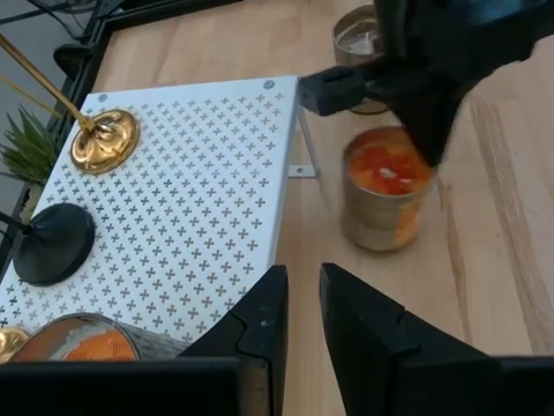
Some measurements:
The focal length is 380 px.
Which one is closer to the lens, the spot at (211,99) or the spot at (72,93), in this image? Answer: Between the spot at (211,99) and the spot at (72,93), the one more in the foreground is the spot at (211,99).
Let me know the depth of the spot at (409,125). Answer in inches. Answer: In camera coordinates, the spot at (409,125) has a depth of 11.3 inches.
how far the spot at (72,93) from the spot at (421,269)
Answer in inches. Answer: A straight line from the spot at (72,93) to the spot at (421,269) would be 22.0 inches long.
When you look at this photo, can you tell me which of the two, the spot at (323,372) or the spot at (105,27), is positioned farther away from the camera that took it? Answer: When the spot at (323,372) and the spot at (105,27) are compared by camera distance, the farther is the spot at (105,27).
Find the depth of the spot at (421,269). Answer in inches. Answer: In camera coordinates, the spot at (421,269) has a depth of 13.7 inches.
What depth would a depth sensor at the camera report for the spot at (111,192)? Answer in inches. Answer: The z-distance from the camera to the spot at (111,192) is 11.8 inches.
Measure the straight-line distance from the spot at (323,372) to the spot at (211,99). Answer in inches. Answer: Measured in 3D, the distance from the spot at (323,372) to the spot at (211,99) is 10.1 inches.
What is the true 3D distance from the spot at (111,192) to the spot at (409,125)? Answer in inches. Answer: The spot at (111,192) and the spot at (409,125) sit about 9.5 inches from each other.
